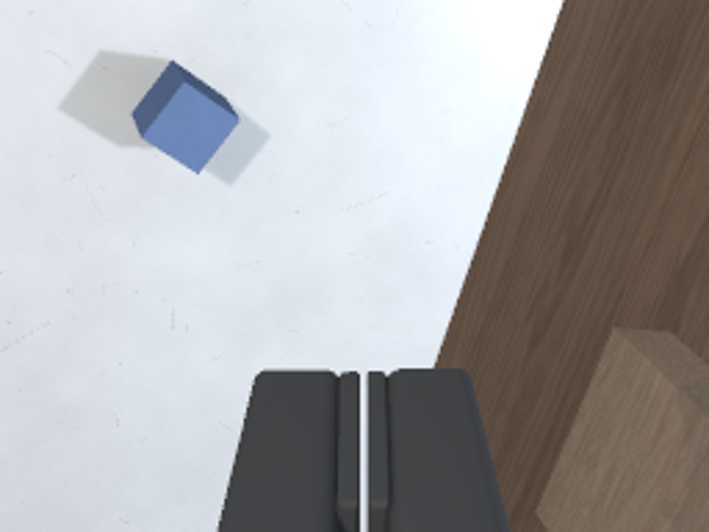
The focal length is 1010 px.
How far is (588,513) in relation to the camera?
179.6 centimetres

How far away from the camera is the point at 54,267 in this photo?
1.404ft

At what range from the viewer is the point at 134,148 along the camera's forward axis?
16.32 inches

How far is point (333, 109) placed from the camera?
1.428 feet

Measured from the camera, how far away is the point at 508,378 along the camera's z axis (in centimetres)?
175.7

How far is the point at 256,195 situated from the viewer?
44.3cm

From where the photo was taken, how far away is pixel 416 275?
492mm
